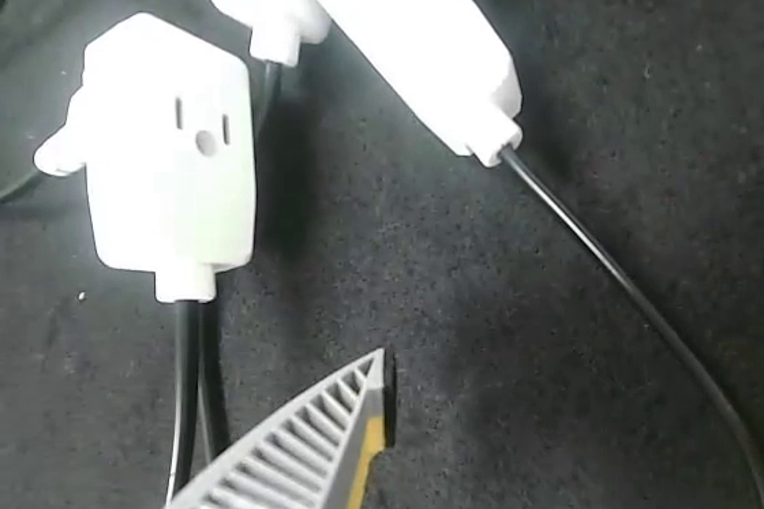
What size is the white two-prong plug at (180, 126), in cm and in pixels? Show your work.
Physical span ≈ 5.2 cm
Edges: (113, 267), (218, 49)
Apparent span = √((218 - 113)² + (267 - 49)²) = 242 px
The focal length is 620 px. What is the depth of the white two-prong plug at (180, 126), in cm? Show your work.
Distance from the camera = focal length × physical span / apparent span = 620 × 5.2 / 242 = 13.3 cm
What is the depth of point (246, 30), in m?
0.157
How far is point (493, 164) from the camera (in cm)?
12.5
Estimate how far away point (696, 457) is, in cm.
12.3
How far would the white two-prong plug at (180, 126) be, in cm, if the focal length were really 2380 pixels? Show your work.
Distance from the camera = focal length × physical span / apparent span = 2380 × 5.2 / 242 = 51.1 cm
